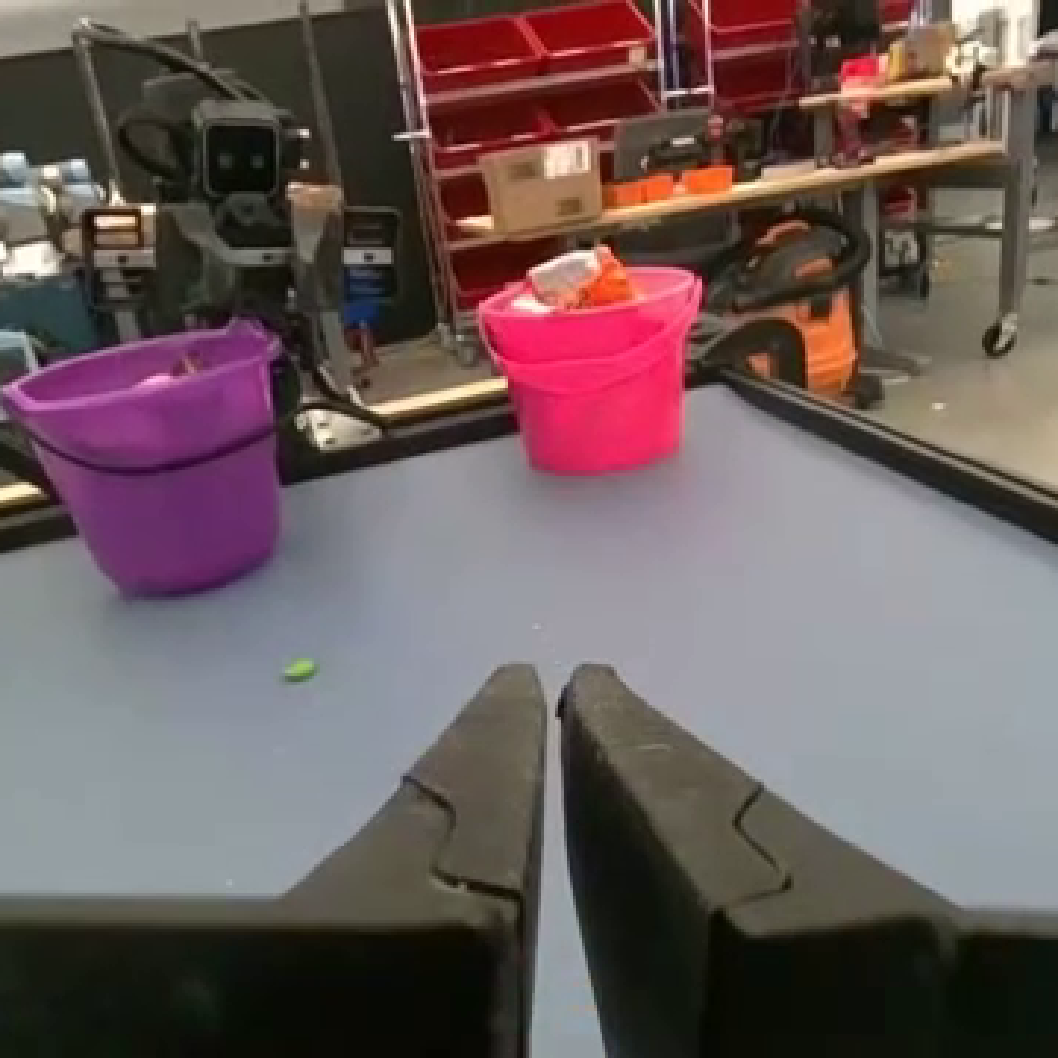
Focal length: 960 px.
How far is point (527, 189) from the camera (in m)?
2.80
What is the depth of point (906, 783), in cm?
33.3
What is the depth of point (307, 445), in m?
0.74
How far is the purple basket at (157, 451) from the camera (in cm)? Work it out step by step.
True size ~ 12.5 cm
Opposite edges: (57, 493), (274, 439)
Apparent size = sqrt((274 - 57)**2 + (493 - 439)**2) = 224 px
Depth = focal length * true size / apparent size = 960 * 12.5 / 224 = 53.6 cm
